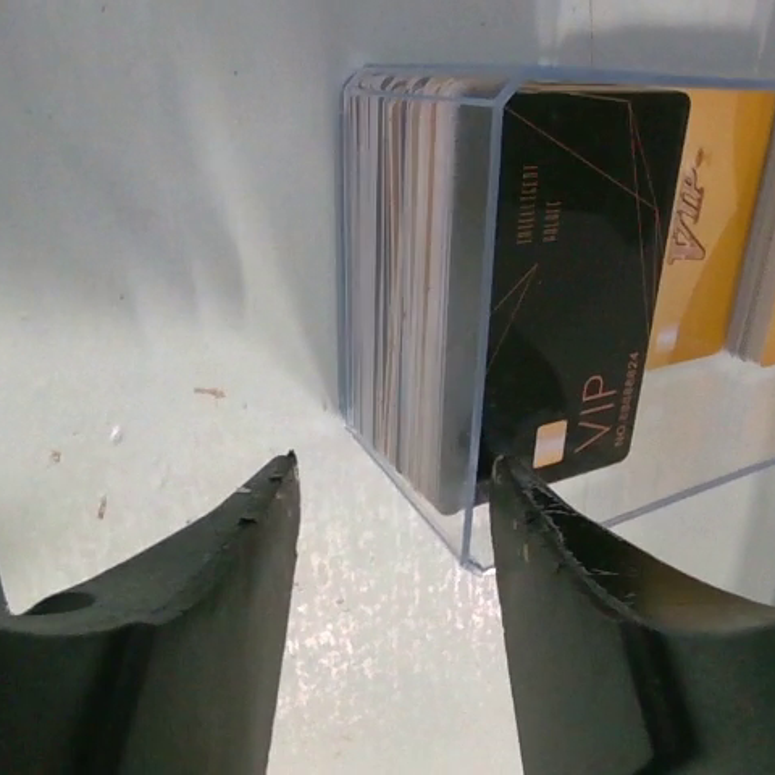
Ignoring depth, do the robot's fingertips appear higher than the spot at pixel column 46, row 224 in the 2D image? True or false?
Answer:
false
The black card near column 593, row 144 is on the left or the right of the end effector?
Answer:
right
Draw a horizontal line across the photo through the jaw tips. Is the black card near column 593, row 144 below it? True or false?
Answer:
false
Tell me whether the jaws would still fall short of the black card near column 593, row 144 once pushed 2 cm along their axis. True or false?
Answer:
true
